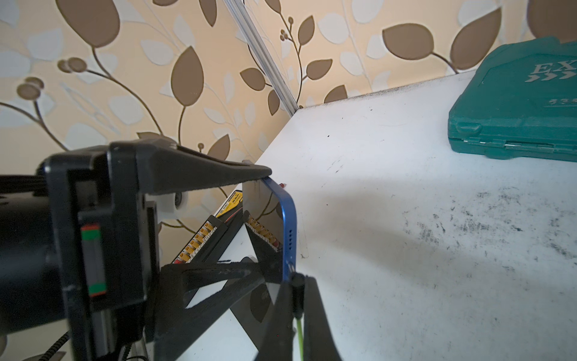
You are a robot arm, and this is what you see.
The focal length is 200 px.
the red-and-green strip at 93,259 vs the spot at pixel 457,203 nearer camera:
The red-and-green strip at 93,259.
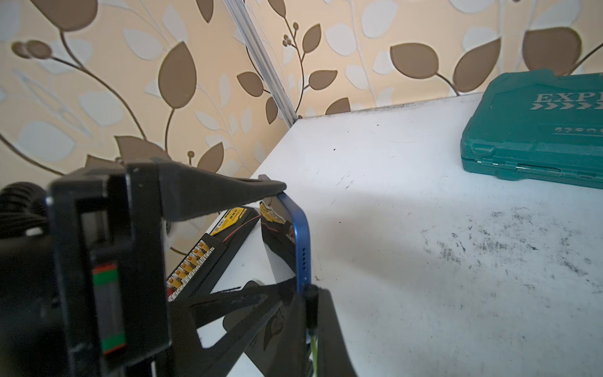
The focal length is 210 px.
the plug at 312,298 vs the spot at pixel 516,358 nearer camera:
The plug at 312,298.
